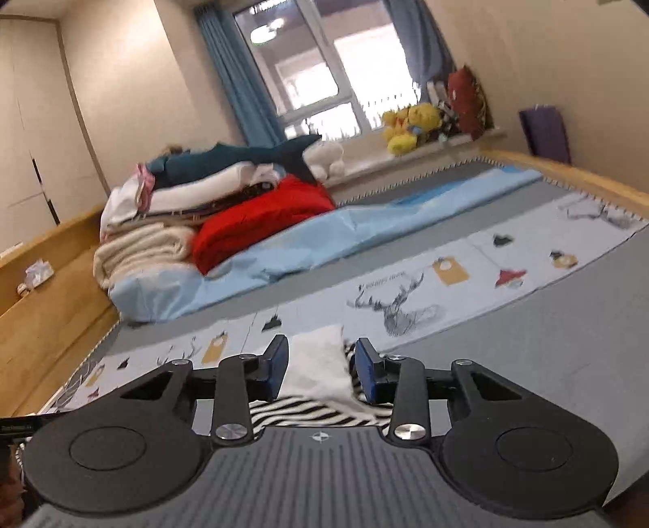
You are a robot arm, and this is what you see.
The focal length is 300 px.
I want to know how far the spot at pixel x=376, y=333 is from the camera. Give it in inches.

Approx. 22.2 in.

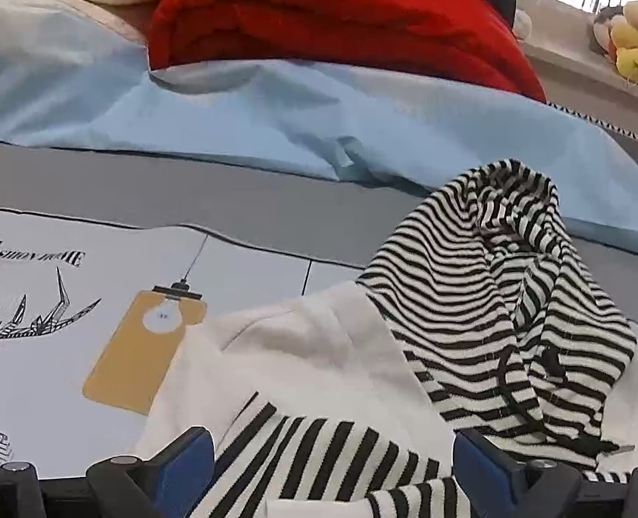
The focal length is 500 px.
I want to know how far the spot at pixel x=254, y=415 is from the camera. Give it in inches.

Approx. 11.2 in.

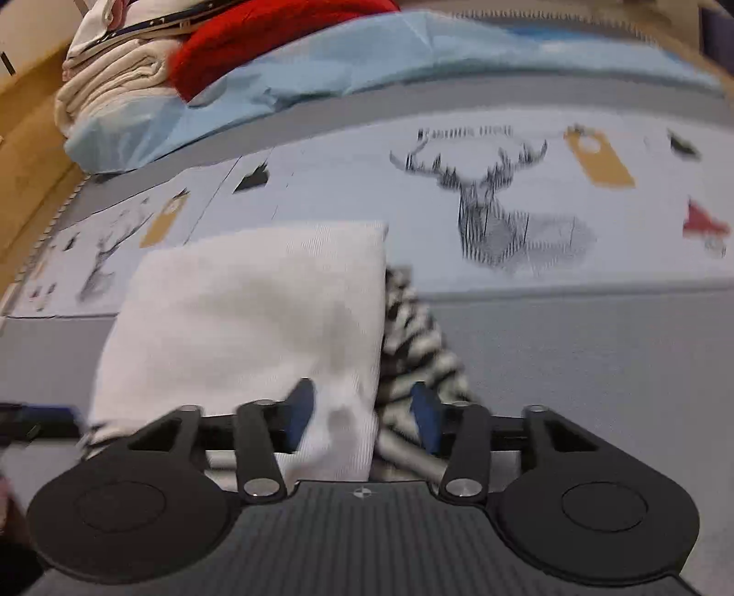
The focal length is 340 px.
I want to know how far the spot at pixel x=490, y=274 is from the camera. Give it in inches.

Approx. 10.1 in.

